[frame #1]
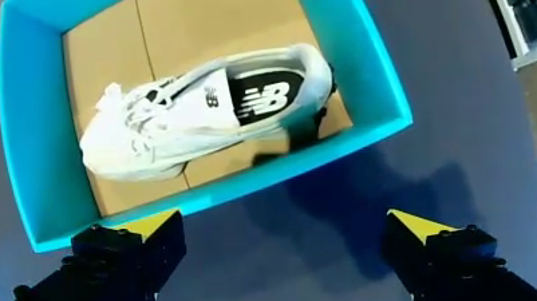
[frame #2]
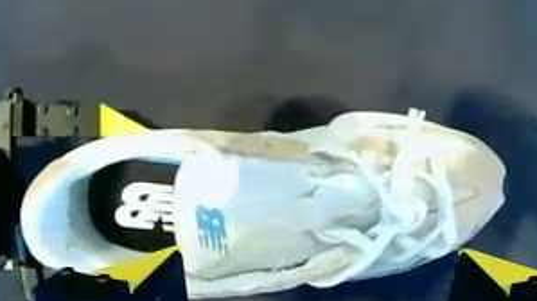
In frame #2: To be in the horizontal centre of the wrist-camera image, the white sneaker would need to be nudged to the left.
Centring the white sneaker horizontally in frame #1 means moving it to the right.
